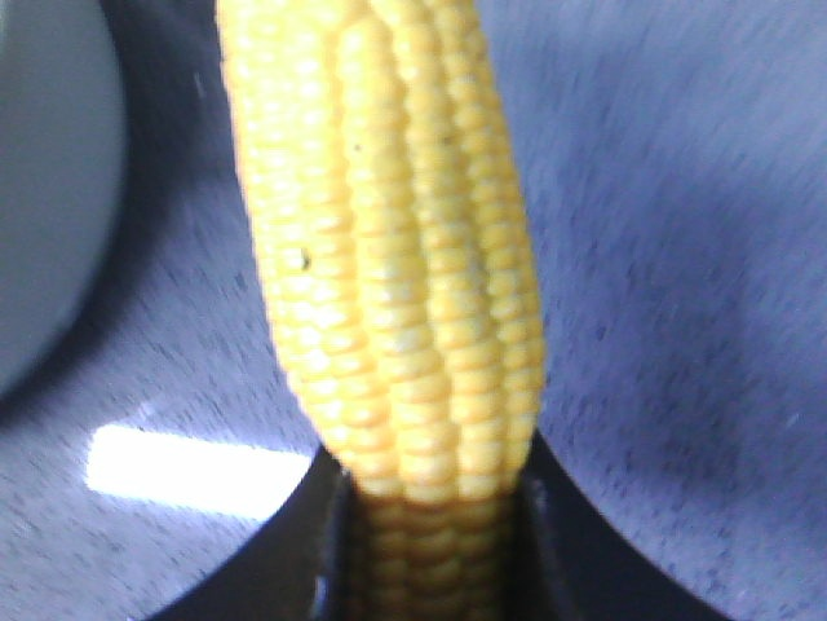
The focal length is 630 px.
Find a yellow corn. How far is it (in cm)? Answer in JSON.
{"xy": [377, 174], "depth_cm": 8.6}
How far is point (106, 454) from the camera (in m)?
0.252
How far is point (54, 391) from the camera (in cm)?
25.7
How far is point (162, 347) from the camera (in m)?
0.254
